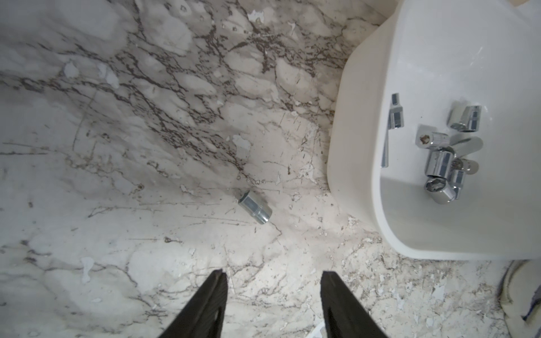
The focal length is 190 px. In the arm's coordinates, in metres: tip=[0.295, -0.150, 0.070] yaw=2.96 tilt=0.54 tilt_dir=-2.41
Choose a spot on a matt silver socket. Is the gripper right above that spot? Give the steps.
Matt silver socket: pixel (254, 204)
Spot straight below the gripper: (247, 236)
Error right in the picture ≈ 0.003 m
Error up in the picture ≈ 0.026 m
Picture right, in the arm's axes = (cos(yaw), sin(yaw)) = (cos(2.96), sin(2.96)) = (-0.984, 0.181)
Picture up, in the arm's axes = (-sin(yaw), cos(yaw)) = (-0.181, -0.984)
Move = error right × picture right + error up × picture up = 0.003 × (-0.984, 0.181) + 0.026 × (-0.181, -0.984) = (-0.008, -0.025) m
Target = tip + move = (0.295, -0.150) + (-0.008, -0.025) = (0.287, -0.175) m
Length of the move = √((-0.008)² + (-0.025)²) = 0.026 m
Lined up (within 0.02 m)? 0.026 ≥ 0.02, so no
